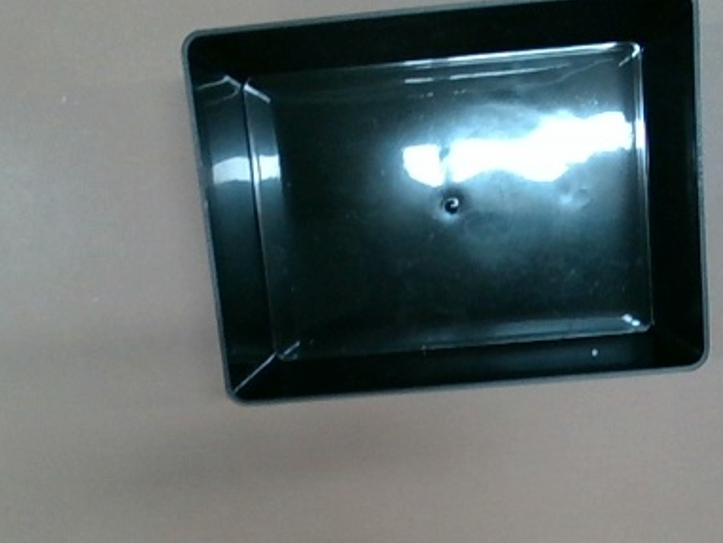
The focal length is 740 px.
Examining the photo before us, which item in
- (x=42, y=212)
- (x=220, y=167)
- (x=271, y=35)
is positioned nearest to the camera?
(x=271, y=35)

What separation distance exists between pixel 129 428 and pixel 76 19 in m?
0.320

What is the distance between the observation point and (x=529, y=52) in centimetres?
55.0

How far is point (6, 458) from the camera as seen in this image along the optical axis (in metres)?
0.635

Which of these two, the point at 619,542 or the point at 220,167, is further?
the point at 619,542

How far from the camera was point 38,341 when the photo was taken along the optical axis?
2.038ft

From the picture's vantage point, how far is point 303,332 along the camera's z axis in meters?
0.592

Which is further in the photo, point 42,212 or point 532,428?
point 42,212

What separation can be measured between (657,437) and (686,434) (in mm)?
23

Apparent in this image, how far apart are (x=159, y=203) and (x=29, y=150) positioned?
0.109 meters

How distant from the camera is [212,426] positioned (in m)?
0.608

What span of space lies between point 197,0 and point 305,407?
1.054ft

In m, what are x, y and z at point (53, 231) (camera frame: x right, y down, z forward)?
(-0.241, -0.030, 0.611)

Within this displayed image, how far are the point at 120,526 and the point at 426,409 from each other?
0.281 m

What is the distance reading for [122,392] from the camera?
2.020 ft

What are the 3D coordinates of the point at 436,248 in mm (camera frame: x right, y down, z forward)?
(59, -17, 572)

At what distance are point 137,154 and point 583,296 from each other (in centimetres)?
36.4

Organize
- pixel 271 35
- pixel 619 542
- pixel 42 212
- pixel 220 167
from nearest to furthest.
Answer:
pixel 271 35 → pixel 220 167 → pixel 619 542 → pixel 42 212

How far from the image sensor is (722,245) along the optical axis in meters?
0.539

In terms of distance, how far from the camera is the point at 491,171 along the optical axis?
0.561m

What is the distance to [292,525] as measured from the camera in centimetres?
60.5

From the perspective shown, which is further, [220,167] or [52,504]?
[52,504]

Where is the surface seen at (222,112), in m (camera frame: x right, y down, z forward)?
(-0.097, -0.112, 0.546)
